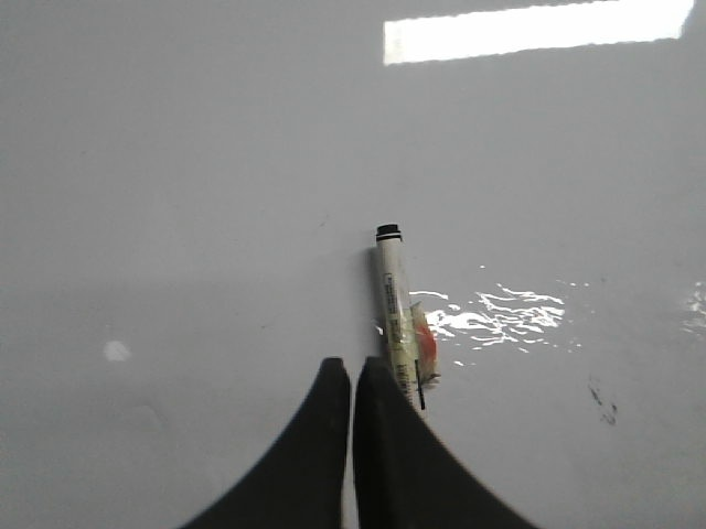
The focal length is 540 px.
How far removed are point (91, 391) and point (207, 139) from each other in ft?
0.547

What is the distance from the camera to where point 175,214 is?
338 mm

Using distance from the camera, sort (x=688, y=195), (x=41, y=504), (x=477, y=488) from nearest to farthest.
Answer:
(x=477, y=488)
(x=41, y=504)
(x=688, y=195)

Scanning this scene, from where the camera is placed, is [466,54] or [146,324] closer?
[146,324]

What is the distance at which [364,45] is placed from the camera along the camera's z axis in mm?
357

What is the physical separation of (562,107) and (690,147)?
0.282ft

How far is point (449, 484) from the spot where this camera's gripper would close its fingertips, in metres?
0.047

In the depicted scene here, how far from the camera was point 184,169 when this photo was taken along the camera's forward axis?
342 millimetres

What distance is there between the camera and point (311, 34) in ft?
1.170

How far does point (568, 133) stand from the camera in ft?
1.157

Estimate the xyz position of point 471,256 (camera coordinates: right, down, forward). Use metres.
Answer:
(0.074, 0.009, 0.341)

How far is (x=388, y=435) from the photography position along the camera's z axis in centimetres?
8.2

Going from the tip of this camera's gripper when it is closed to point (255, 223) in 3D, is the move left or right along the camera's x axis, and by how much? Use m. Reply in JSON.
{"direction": "left", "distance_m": 0.061}

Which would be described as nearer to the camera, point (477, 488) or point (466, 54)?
point (477, 488)

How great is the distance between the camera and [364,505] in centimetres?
9.5

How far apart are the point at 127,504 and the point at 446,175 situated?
0.272m

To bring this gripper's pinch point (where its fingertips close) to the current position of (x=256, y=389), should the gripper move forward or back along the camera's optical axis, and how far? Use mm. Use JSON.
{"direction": "forward", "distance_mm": 210}

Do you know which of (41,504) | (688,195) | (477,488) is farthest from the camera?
(688,195)

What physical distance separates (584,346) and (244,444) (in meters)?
0.214

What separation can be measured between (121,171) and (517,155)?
0.250 metres

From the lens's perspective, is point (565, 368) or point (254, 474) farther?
point (565, 368)

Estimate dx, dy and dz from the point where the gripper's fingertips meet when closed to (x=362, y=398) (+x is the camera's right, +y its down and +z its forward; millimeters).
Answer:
(2, -5, -17)

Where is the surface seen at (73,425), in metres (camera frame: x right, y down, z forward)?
(-0.163, 0.107, 0.320)

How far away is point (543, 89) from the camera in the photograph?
356 millimetres

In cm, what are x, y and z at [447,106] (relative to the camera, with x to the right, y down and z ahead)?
(6.1, -8.8, 35.2)

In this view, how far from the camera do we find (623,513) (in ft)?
1.073

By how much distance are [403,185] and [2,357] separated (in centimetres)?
26.1
